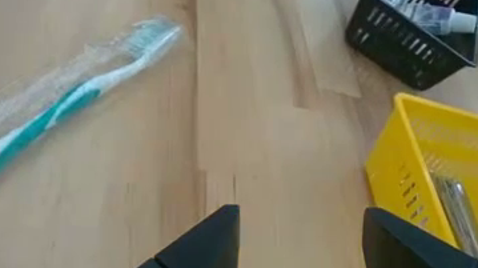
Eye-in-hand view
Q1. sideways + vertical offset from gripper axis to the toothbrush at 149,43
A1. 0.082 metres left, 0.024 metres up

Q2. if the hand moves 0.08 metres straight ahead, does it still fall short of the toothbrush at 149,43
A2. yes

